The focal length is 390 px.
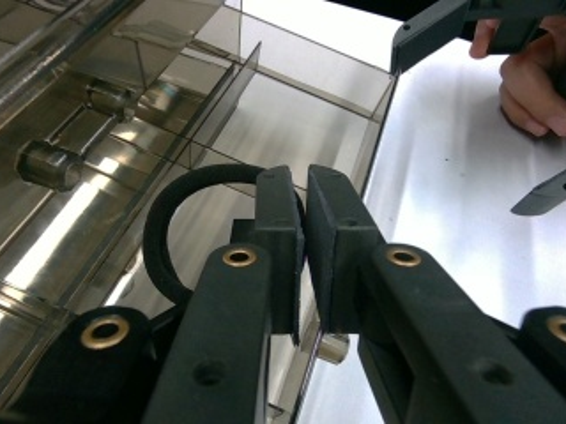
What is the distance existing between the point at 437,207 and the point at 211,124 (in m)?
0.13

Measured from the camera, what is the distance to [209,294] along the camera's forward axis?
0.212ft

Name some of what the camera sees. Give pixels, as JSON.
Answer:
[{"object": "black ring", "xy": [165, 227]}]

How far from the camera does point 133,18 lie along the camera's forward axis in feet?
0.36

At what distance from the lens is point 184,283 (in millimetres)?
167

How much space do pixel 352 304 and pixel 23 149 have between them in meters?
0.08

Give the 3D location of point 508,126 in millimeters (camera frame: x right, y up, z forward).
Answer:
(148, 56, 255)

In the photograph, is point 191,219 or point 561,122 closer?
point 191,219

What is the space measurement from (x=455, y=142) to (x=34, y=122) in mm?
227

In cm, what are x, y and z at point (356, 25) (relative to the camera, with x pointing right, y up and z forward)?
(5.7, 14.6, 30.1)

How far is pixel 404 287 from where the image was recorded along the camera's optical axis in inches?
2.63

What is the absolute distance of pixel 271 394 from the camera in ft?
0.48

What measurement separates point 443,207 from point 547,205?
0.07 m

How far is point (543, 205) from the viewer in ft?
0.47

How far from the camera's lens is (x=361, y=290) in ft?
0.27

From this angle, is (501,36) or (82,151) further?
(501,36)

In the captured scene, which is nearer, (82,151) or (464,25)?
(82,151)

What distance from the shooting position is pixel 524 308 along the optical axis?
183mm
